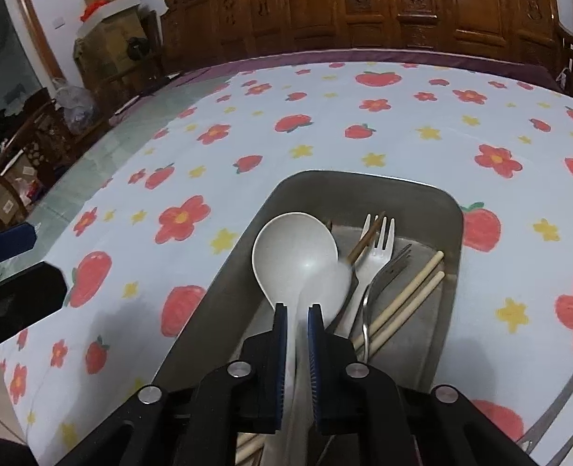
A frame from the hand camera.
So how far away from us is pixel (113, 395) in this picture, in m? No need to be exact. Around 0.17m
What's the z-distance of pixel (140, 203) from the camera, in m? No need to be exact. Around 0.35m
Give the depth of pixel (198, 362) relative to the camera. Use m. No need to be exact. Around 0.15m
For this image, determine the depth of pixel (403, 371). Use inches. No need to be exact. Around 6in
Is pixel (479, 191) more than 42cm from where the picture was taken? No
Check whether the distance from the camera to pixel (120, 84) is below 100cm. No
